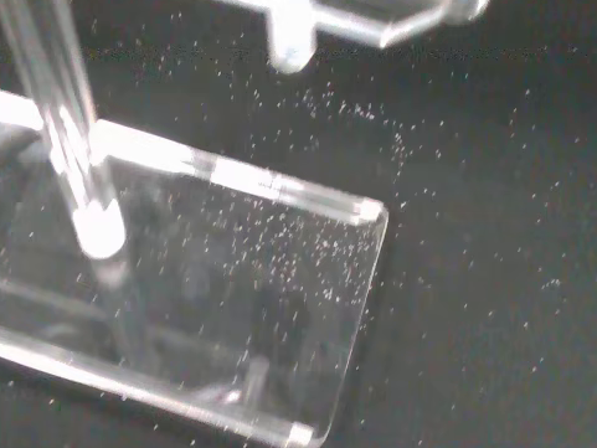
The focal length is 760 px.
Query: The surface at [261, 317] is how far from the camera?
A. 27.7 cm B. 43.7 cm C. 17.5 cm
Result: A. 27.7 cm
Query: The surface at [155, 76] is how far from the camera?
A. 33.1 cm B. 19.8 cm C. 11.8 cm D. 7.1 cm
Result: A. 33.1 cm
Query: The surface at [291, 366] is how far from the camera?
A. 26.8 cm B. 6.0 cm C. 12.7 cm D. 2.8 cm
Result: A. 26.8 cm
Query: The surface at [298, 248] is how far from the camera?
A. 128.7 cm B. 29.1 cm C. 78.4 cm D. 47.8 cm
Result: B. 29.1 cm
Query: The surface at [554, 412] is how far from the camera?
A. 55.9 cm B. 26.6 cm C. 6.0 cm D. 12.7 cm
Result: B. 26.6 cm
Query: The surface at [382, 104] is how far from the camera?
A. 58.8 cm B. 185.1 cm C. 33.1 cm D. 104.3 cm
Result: C. 33.1 cm
